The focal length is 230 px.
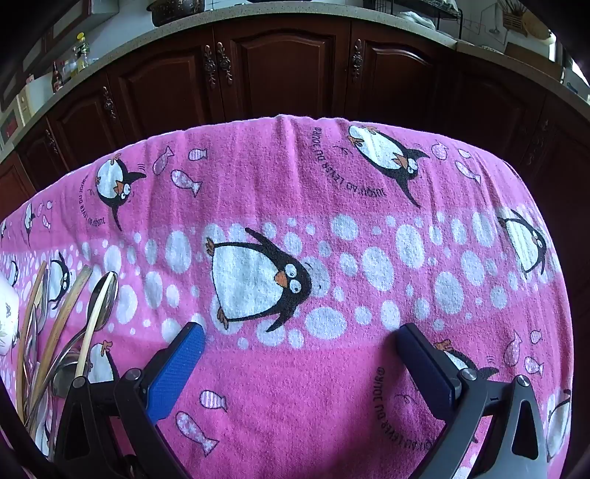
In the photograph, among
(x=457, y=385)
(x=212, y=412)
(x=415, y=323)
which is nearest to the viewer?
(x=457, y=385)

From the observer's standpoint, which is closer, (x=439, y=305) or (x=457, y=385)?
(x=457, y=385)

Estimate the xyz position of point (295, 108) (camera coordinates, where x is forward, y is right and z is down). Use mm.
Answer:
(626, -6, -503)

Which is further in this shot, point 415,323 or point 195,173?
point 195,173

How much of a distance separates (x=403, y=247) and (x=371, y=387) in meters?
0.07

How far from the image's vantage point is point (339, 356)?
9.7 centimetres

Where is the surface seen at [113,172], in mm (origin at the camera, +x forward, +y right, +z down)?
(120, -140, -67)

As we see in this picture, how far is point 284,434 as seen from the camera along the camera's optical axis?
0.251ft

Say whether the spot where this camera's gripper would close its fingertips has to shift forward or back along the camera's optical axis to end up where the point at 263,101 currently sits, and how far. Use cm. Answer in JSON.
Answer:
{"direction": "forward", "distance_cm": 46.3}

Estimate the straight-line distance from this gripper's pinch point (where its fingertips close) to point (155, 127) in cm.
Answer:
85.0

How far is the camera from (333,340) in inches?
3.97

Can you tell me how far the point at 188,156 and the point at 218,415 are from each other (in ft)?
0.49

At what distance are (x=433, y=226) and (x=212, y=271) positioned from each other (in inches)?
5.03

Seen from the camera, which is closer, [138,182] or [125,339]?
[125,339]

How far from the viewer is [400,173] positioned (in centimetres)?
12.1

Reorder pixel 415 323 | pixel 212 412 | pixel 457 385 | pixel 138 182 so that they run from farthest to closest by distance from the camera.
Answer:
pixel 138 182
pixel 415 323
pixel 212 412
pixel 457 385

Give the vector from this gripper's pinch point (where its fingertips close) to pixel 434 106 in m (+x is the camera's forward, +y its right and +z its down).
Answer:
(0.464, 0.517, -0.625)

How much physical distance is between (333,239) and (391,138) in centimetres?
8.3

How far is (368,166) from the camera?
0.398 ft

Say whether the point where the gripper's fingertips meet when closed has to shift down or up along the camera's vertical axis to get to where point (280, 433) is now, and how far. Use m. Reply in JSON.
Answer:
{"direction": "down", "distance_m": 0.037}

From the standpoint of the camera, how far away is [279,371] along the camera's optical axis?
0.309 ft

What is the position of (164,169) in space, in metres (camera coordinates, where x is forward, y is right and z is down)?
(0.123, -0.088, -0.061)

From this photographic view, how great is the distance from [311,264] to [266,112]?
0.72 metres

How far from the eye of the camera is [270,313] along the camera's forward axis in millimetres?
108

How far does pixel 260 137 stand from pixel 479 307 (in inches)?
6.48

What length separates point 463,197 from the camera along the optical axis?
118 mm

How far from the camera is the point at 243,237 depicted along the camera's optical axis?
0.390 ft
